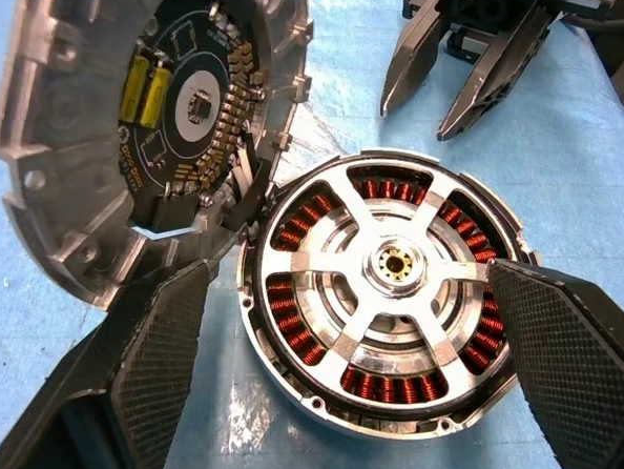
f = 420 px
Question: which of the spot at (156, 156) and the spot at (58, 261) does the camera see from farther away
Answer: the spot at (156, 156)

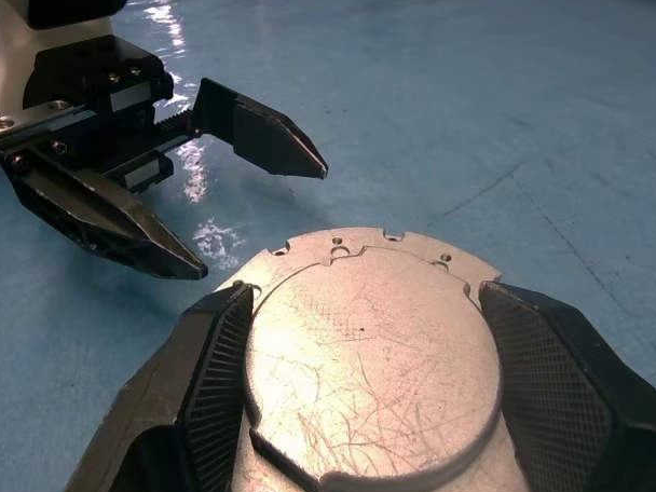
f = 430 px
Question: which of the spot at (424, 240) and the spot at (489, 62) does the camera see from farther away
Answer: the spot at (489, 62)

